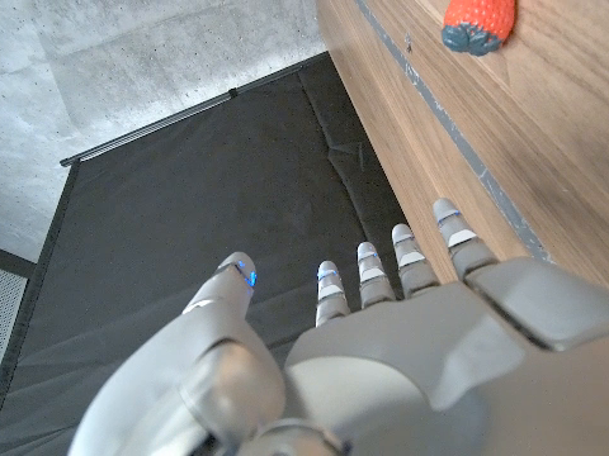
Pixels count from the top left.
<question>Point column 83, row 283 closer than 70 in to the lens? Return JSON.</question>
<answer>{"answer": true}</answer>
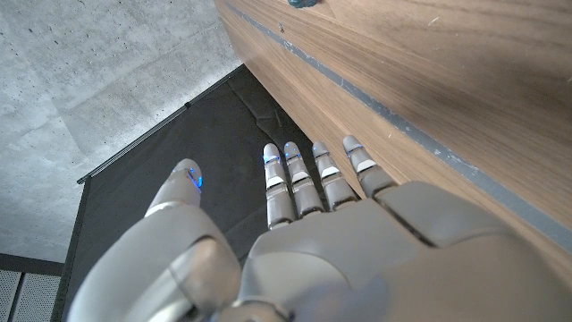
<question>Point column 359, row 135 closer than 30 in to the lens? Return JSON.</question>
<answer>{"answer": true}</answer>
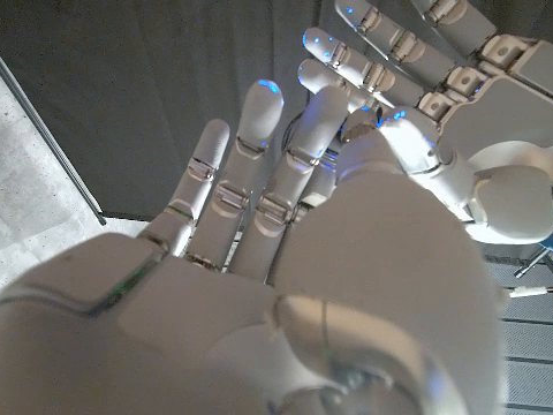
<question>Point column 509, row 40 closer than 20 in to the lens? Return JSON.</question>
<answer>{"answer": true}</answer>
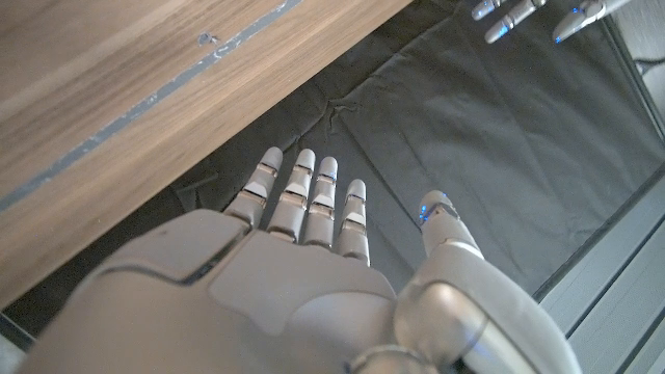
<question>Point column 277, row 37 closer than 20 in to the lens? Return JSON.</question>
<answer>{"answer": true}</answer>
